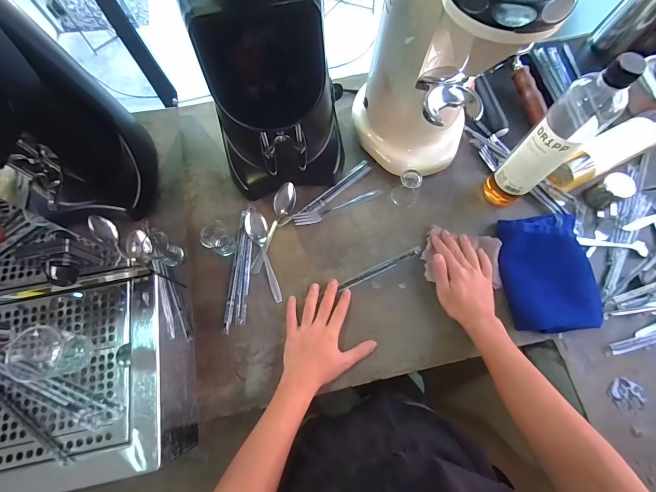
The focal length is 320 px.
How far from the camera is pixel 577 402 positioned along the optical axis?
19.12 inches

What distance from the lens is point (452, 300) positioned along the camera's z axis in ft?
1.632

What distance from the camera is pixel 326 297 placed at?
1.708ft

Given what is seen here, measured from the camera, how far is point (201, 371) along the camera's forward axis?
50.4cm

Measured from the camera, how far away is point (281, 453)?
0.380 metres

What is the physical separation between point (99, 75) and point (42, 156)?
99.3cm

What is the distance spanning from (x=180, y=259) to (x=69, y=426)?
272 mm

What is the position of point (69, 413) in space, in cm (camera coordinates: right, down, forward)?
(-27.3, 17.7, 33.7)

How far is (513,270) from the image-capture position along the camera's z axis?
523mm

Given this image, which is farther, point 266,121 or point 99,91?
point 99,91

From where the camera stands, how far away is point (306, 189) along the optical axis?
0.583 meters

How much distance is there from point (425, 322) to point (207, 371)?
0.359 meters

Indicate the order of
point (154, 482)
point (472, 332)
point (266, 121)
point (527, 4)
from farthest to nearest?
point (154, 482) > point (472, 332) > point (266, 121) > point (527, 4)

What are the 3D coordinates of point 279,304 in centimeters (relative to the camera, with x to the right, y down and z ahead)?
(-8.2, 9.8, 53.3)

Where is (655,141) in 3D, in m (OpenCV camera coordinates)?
(0.584, -0.186, 0.569)

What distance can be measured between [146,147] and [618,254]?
0.849 meters

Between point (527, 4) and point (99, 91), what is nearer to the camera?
point (527, 4)

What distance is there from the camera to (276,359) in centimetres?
50.5

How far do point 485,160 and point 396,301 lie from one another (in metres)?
0.323

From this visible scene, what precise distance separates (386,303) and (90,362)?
0.406m

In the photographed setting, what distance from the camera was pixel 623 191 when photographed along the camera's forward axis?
53.4 centimetres

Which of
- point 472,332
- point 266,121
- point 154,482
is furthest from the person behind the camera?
point 154,482

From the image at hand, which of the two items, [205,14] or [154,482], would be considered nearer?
[205,14]
